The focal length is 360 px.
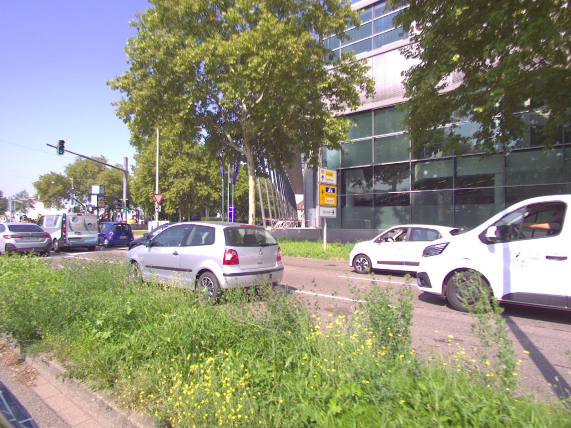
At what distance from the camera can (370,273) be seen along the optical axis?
35.9 ft

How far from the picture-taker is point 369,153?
30.7 m

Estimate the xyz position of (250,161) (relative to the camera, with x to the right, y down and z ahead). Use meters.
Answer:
(-2.24, -3.28, 22.75)

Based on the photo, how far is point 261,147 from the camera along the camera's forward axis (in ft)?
77.5

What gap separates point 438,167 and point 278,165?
591 inches

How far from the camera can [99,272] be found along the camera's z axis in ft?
33.8

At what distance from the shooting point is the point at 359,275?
11068mm

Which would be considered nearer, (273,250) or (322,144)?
(273,250)

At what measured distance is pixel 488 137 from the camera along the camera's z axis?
1535cm

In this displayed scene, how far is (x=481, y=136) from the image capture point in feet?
50.3

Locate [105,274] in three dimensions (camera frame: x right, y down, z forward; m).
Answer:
(-5.11, 1.68, 10.03)

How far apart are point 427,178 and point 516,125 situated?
14.5 m

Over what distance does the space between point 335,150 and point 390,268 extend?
30.0 ft

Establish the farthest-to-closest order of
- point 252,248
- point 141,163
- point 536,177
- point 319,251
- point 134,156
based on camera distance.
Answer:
1. point 134,156
2. point 141,163
3. point 536,177
4. point 319,251
5. point 252,248

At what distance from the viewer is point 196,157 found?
55.8m

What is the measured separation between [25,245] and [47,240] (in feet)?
2.67

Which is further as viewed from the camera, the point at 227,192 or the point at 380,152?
the point at 227,192

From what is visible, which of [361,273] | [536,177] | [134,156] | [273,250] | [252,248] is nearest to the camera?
[252,248]

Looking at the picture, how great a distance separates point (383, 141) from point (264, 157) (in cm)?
1173

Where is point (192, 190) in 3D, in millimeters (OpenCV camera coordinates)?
(-12844, -3157, 49203)

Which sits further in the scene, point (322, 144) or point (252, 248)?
point (322, 144)

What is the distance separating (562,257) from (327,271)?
7242 mm

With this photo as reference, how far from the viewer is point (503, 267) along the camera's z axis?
5674 millimetres
